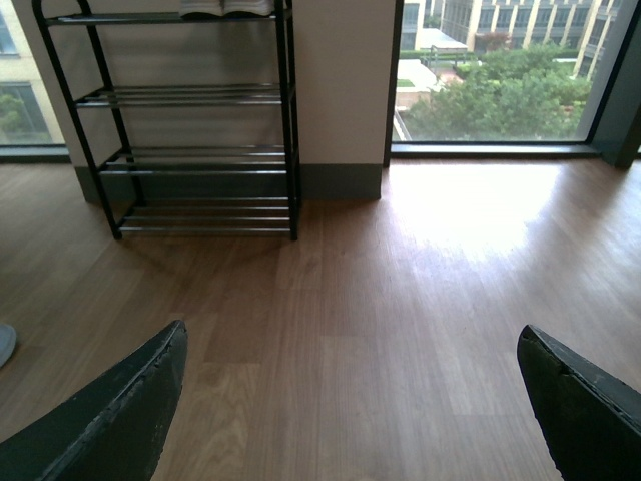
Looking through the camera, the spot at (156, 246) is about 106.8 cm away.
The distance from the camera to the spot at (308, 325) is 80.5 cm.
The z-distance from the camera to the spot at (98, 384) is 7.3 cm.
The camera's distance to the spot at (555, 174) is greater than its distance to the spot at (68, 360) by 70.5 cm.
